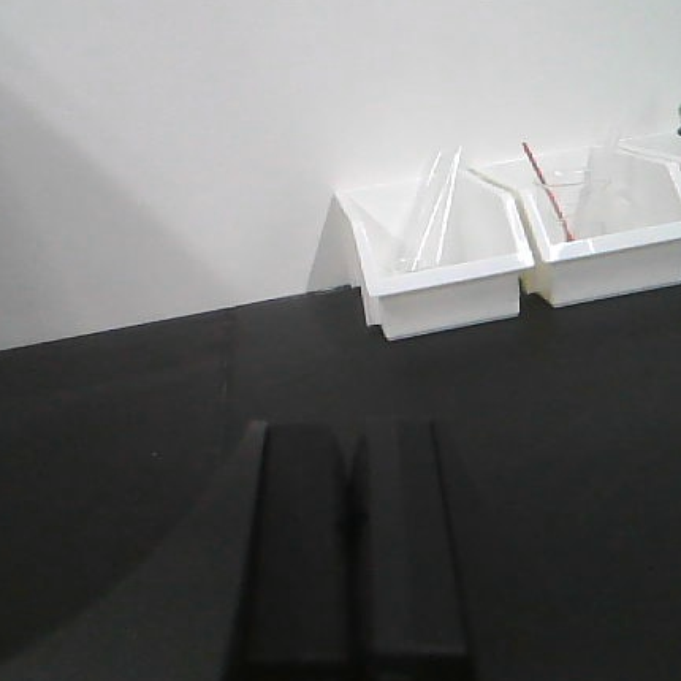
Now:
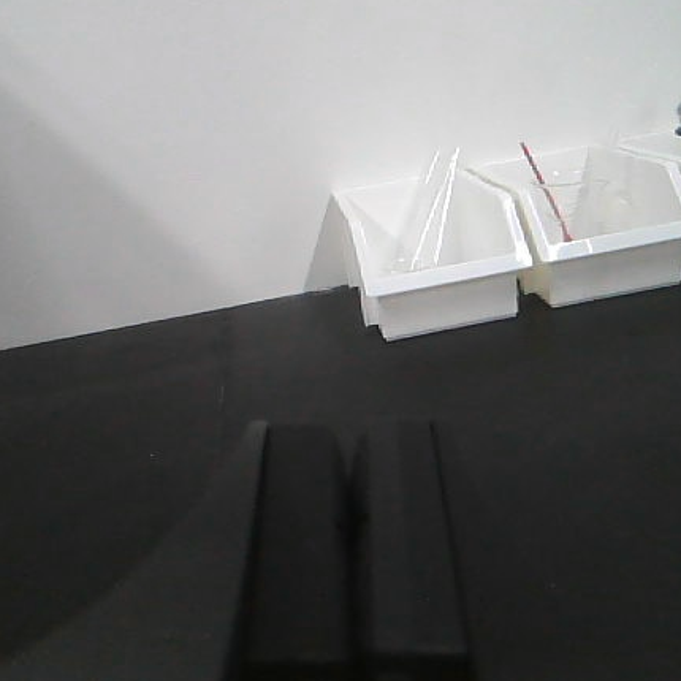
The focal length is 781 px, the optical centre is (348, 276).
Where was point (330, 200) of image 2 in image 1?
[332, 200]
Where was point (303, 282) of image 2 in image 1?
[305, 282]
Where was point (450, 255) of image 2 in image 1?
[452, 255]
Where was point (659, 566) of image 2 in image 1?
[659, 565]
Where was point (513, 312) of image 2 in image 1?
[515, 312]
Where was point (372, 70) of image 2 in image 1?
[374, 70]
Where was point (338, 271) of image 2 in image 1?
[340, 271]
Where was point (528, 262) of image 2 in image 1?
[529, 261]
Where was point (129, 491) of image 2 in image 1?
[131, 490]
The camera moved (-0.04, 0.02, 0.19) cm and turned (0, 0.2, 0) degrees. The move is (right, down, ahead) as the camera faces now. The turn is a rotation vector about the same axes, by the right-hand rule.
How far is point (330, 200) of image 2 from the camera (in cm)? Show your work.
Match in image 1: (332, 200)
Lens distortion: small
Corrected for the turn = (332, 200) rotated by (0, -0.2, 0) degrees = (329, 200)
Shift in x = 329 - 330 = -1 px, too small to triangulate
Depth by eye ≈ 90.3 cm
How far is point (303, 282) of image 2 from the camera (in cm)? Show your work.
Match in image 1: (305, 282)
Lens distortion: small
Corrected for the turn = (305, 282) rotated by (0, -0.2, 0) degrees = (302, 282)
Shift in x = 302 - 303 = -1 px, too small to triangulate
Depth by eye ≈ 92.4 cm
